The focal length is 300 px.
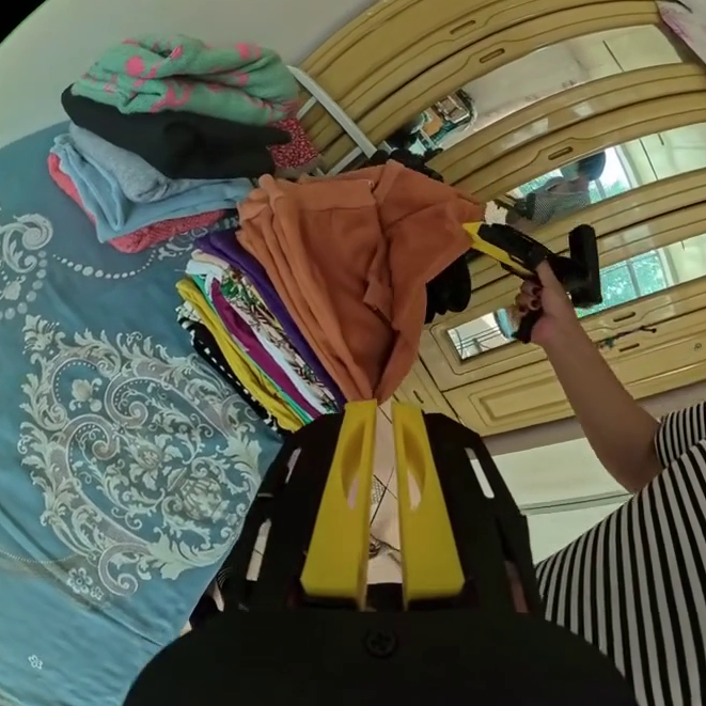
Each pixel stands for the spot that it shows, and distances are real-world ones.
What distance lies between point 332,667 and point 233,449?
71.2 cm

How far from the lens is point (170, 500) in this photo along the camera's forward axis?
512 millimetres

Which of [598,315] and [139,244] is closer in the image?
[139,244]

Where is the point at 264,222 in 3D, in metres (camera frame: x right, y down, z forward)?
(-0.181, -0.269, 0.582)

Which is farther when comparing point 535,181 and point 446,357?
point 446,357

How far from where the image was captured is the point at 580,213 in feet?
3.61

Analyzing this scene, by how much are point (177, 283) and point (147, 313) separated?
0.332 ft

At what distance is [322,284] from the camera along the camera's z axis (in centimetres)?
60.5

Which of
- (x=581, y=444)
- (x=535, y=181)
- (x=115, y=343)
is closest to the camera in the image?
(x=115, y=343)

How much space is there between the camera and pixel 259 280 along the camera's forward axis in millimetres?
597

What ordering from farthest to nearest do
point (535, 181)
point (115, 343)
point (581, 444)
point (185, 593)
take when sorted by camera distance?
point (581, 444), point (535, 181), point (115, 343), point (185, 593)

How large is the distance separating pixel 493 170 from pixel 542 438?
66.58 inches

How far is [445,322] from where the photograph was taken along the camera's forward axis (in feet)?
5.76

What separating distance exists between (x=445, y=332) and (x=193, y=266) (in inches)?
57.39

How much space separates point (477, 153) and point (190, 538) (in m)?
1.75

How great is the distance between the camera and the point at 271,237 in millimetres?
584

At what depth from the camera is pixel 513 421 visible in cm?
190.5

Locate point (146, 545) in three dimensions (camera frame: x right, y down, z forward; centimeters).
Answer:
(-42.7, 35.2, 43.4)

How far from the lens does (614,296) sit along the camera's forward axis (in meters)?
1.22

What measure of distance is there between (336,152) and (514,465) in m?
2.28

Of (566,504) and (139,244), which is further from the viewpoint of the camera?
(566,504)

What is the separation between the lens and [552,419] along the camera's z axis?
1.77 meters

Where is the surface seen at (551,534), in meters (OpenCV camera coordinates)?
(1.946, 1.692, 2.133)
